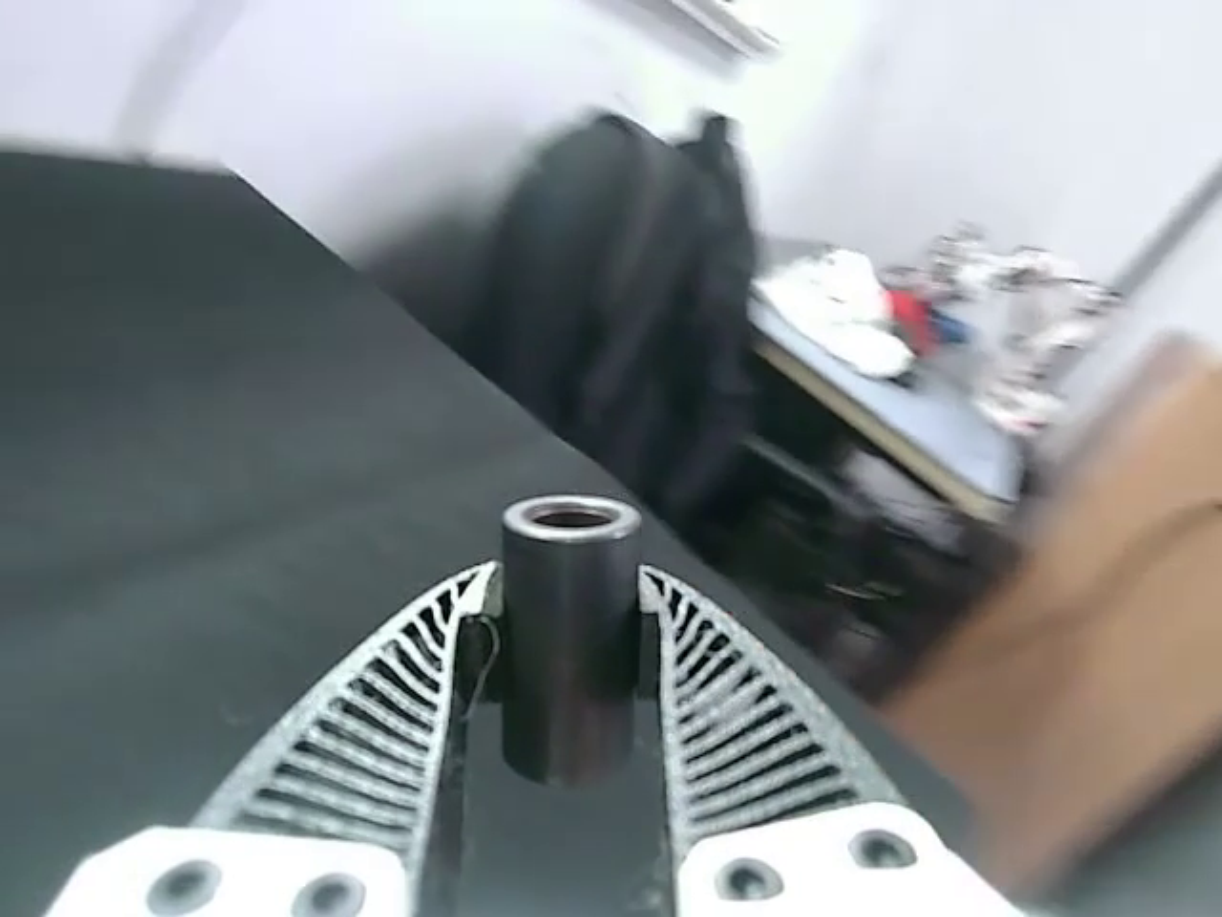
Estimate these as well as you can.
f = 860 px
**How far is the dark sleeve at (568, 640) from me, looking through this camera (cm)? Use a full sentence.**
From the viewpoint of this photo, the dark sleeve at (568, 640) is 12.3 cm away.

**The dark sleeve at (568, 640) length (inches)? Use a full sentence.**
The length of the dark sleeve at (568, 640) is about 1.7 in.

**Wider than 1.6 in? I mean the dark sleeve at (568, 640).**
no

